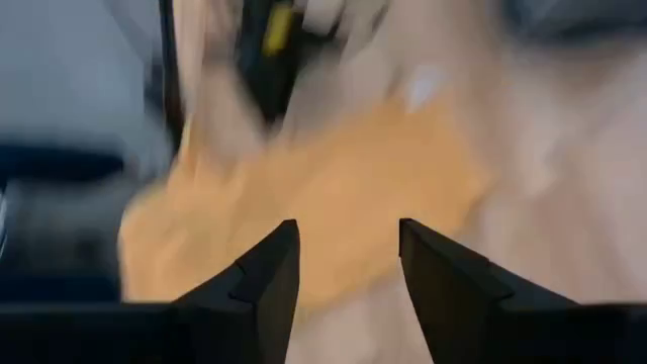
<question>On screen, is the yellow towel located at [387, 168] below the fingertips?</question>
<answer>no</answer>
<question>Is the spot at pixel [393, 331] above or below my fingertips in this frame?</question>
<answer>below</answer>
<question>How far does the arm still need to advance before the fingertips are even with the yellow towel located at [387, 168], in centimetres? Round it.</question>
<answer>about 29 centimetres</answer>
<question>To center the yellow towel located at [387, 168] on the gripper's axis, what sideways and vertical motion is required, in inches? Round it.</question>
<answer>right by 3 inches, down by 3 inches</answer>
